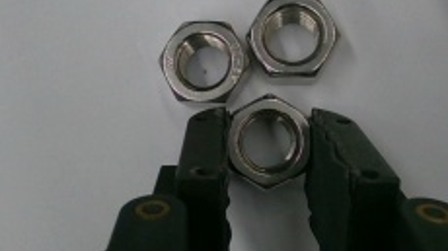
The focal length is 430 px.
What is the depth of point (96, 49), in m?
0.124
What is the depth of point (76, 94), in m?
0.123
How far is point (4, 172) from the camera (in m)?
0.123
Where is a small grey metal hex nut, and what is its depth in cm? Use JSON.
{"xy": [297, 8], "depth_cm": 11.0}
